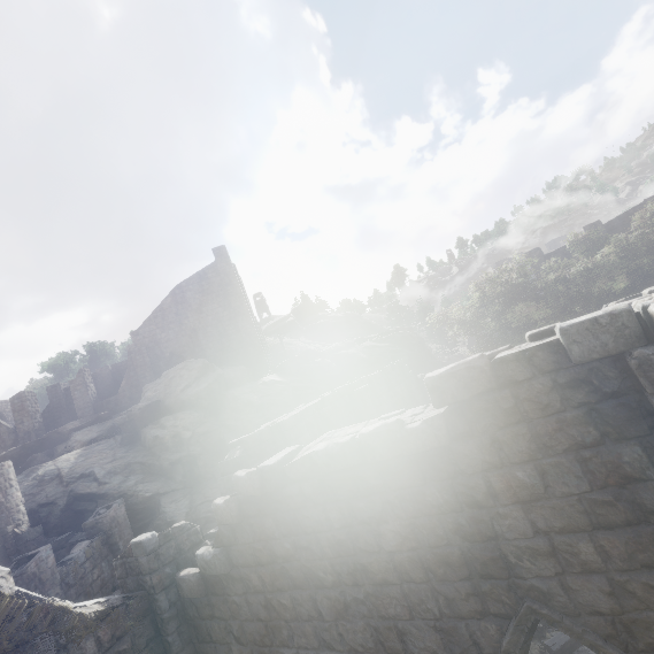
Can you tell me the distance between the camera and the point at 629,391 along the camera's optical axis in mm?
3648

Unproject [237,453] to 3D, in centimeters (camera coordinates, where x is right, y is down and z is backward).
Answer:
(-251, 354, -1039)

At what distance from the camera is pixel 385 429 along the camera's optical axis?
488 cm

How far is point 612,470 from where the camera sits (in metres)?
3.81

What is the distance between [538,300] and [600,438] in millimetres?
25545

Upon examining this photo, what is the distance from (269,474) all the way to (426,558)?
248 centimetres

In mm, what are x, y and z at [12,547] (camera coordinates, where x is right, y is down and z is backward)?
(-15035, 10537, -17873)

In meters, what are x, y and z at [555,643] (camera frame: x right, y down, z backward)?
(5.09, 7.05, -8.40)

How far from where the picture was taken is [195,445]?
75.0ft

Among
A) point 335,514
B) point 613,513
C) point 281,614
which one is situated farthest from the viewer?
point 281,614

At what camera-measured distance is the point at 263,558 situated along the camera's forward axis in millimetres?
6180

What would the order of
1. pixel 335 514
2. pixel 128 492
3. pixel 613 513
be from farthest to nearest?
pixel 128 492 > pixel 335 514 > pixel 613 513

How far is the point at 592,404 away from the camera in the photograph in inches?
150

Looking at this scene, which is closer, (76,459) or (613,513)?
(613,513)

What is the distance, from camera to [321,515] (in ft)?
18.3

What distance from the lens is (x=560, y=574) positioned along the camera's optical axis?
13.5ft

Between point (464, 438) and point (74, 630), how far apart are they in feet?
23.3

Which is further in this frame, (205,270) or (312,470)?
(205,270)

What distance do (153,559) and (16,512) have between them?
685 inches

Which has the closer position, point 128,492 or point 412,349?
point 128,492

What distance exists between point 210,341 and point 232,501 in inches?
1119

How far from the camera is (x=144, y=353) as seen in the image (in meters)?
32.2

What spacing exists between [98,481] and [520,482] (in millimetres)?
24362
